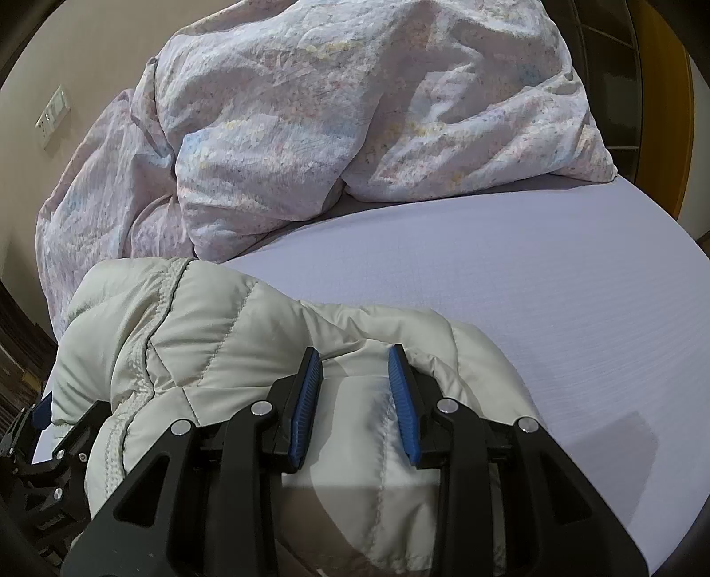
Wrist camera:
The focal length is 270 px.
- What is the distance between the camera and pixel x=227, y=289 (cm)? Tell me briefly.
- Pixel x=227, y=289 is at a depth of 13.0 centimeters.
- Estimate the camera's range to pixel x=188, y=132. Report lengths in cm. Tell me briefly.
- From the lens, pixel x=188, y=132 is about 26.5 centimeters away.
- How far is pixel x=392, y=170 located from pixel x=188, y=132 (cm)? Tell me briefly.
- The 3D distance between pixel x=392, y=170 and pixel x=188, y=132 comes to 26.7 centimeters.
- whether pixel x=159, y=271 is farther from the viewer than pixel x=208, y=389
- yes
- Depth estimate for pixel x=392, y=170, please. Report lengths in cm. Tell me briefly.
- The camera is separated from pixel x=392, y=170 by 26.0 centimeters.
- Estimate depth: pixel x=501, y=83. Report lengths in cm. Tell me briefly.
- Pixel x=501, y=83 sits 20.1 centimeters from the camera.
